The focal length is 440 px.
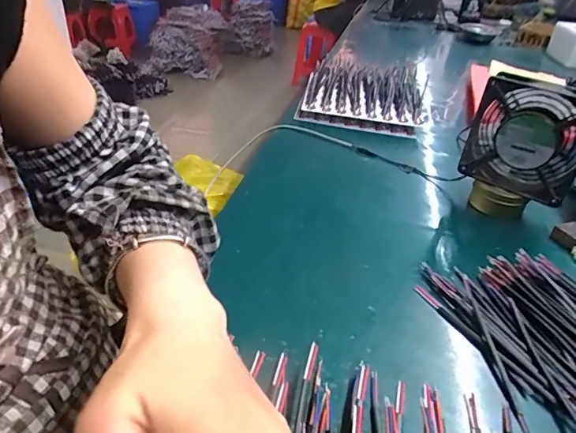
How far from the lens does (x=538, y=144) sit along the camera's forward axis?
0.465 meters

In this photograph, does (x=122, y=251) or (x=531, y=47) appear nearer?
(x=122, y=251)

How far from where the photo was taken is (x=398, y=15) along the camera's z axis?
1.735 m

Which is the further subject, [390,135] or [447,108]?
[447,108]

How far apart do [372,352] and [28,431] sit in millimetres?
240

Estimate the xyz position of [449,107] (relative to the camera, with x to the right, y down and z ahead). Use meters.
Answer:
(0.589, -0.399, 1.611)

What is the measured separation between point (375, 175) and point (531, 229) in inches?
7.85

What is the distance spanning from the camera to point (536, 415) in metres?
0.304

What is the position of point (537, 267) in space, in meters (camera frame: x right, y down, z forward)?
(0.238, 0.049, 0.421)

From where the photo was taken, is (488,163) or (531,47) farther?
(531,47)

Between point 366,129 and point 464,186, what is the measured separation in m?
0.225

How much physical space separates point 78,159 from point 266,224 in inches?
9.57

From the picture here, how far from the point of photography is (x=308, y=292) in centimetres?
38.2

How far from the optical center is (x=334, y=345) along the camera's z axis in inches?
13.45

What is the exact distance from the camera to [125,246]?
26.9 centimetres

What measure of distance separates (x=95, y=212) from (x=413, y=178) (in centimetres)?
42.9

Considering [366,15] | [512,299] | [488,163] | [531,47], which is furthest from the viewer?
[366,15]

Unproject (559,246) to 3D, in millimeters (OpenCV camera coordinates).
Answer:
(293, 33, 476)

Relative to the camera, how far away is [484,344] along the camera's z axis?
35.2 centimetres

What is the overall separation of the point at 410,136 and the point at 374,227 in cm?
27.6

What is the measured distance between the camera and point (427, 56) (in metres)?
1.782

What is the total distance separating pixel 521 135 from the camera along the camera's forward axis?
1.544 ft

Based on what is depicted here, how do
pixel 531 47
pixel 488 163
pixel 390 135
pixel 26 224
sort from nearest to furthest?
pixel 26 224 → pixel 488 163 → pixel 390 135 → pixel 531 47
